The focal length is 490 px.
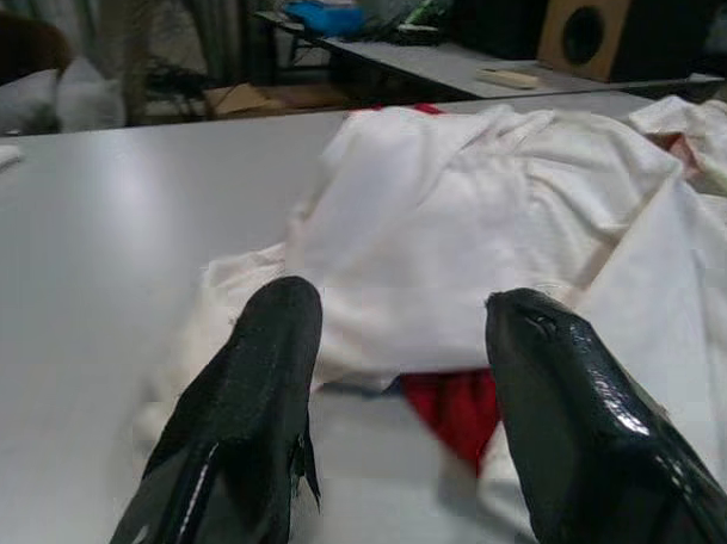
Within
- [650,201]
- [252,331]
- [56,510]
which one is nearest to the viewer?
[252,331]

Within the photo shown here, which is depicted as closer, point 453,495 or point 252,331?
point 252,331

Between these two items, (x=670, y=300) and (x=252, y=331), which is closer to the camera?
(x=252, y=331)

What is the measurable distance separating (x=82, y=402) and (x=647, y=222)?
28.6cm

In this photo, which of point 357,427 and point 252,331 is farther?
point 357,427

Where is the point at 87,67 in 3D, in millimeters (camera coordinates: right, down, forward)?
(-690, -512, 1214)

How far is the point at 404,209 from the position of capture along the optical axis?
243 millimetres

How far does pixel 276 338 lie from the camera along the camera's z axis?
0.075 metres

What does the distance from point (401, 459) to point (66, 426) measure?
0.476ft

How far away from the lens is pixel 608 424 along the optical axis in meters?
0.062

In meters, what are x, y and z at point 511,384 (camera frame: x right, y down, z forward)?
(0.027, 0.020, 0.088)

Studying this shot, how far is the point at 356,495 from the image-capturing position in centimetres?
18.8

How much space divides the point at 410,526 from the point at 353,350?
0.258ft

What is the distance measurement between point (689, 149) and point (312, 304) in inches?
13.01

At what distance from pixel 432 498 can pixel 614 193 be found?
194 millimetres

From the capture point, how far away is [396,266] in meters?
0.231

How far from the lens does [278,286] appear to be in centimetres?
9.4

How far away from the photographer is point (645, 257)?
23.1 cm

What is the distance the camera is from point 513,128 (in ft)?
1.123

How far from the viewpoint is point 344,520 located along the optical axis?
0.180 metres

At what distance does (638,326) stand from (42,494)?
25.2cm

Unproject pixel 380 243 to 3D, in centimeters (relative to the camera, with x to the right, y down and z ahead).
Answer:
(0.8, -1.4, 23.9)

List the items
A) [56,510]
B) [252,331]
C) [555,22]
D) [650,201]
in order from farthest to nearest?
[555,22] > [650,201] > [56,510] > [252,331]
